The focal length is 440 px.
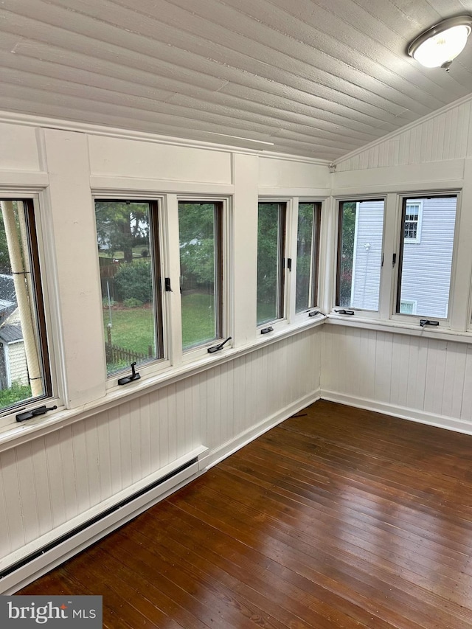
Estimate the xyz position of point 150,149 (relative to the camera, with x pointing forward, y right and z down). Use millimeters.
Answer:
(2436, -476, -923)

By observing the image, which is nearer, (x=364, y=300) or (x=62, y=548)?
(x=62, y=548)

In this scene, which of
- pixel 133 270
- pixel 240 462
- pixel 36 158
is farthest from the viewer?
pixel 240 462

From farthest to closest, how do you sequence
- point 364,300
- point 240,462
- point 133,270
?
point 364,300
point 240,462
point 133,270

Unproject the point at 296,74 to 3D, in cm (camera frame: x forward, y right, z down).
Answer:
(223, 31, -123)

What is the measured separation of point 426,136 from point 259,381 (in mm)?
2396

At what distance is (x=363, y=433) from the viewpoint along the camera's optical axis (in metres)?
3.70

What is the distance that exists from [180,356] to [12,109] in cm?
163

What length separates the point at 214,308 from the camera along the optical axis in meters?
3.17

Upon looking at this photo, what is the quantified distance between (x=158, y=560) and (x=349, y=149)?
134 inches

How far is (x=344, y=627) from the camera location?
6.30 feet

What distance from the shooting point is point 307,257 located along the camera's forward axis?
409 centimetres

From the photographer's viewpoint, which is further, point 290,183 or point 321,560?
point 290,183

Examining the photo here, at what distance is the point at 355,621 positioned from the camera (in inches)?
76.6

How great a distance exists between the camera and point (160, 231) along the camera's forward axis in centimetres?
262

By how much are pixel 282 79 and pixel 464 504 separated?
2.74m

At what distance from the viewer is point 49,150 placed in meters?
1.98

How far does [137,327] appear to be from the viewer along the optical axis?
264cm

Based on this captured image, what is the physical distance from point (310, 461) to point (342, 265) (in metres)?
1.89

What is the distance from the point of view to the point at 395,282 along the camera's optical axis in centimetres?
387

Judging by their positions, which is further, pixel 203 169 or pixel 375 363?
pixel 375 363

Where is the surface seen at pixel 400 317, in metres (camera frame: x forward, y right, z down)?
(3.90, 1.47, 0.03)

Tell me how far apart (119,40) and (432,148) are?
277cm
